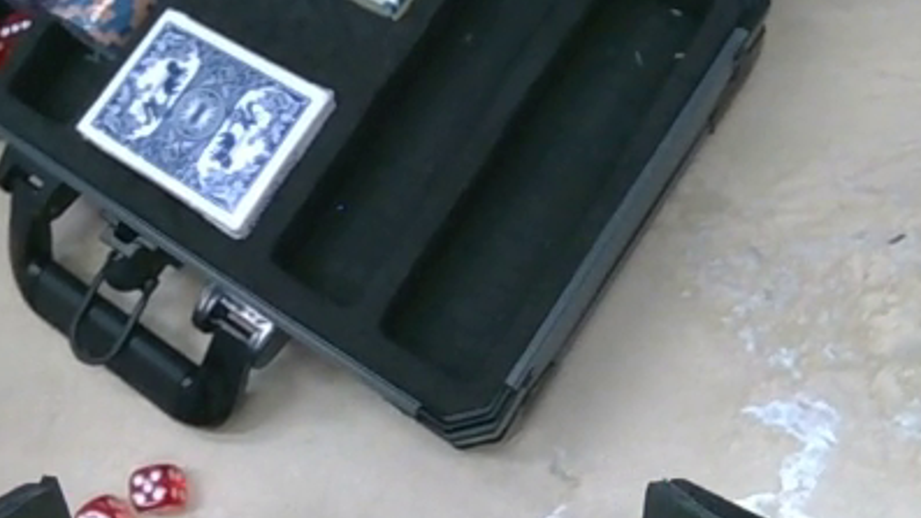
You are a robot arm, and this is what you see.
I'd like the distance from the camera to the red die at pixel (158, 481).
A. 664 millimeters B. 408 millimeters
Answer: B
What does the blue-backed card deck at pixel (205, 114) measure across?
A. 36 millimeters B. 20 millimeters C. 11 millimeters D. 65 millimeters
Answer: D
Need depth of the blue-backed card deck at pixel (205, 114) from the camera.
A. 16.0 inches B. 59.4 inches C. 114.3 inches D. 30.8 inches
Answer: A
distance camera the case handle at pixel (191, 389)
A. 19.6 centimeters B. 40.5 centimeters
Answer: B
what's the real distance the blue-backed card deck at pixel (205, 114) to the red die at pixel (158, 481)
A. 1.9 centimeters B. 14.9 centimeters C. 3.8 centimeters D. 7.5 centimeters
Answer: B
